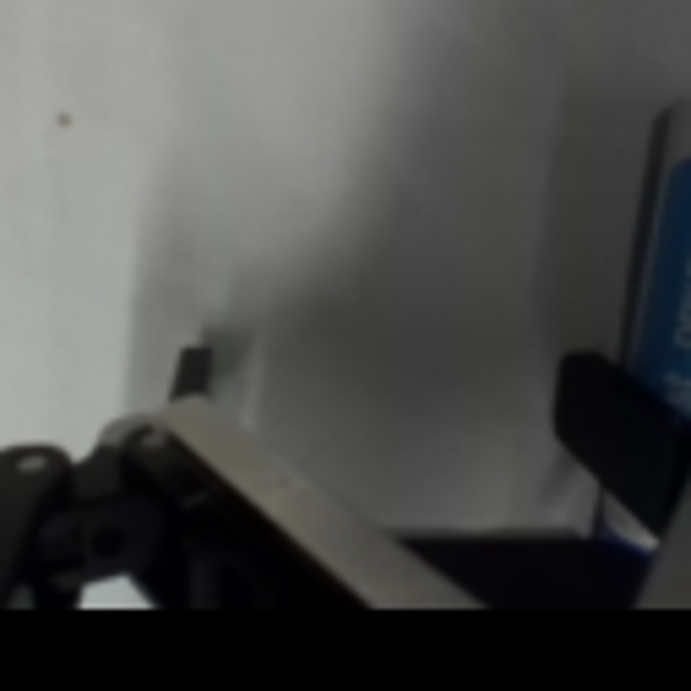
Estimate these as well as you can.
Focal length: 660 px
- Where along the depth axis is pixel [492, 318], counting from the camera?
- ~0.156 m
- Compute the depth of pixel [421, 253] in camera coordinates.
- ~0.153 m
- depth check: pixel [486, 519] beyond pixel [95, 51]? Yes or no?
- yes
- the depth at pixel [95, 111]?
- ~0.149 m
